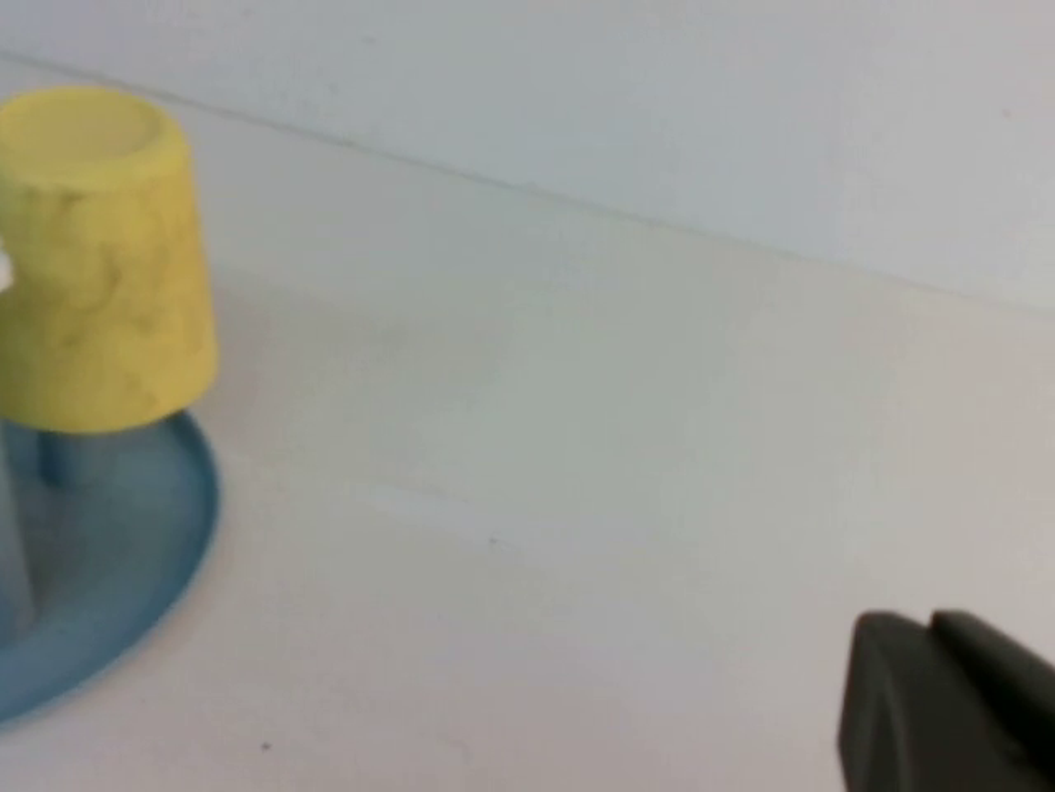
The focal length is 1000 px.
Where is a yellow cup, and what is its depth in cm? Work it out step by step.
Position in the image: (107, 337)
Opposite edges: (108, 89), (108, 429)
Span in pixels = 429 − 89 = 340 px
Physical span ≈ 10.2 cm
Distance from the camera = focal length × physical span / span in pixels = 1000 × 10.2 / 340 = 30.0 cm
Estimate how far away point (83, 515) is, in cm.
35.9
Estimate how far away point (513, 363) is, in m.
0.486
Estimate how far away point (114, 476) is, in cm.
37.5
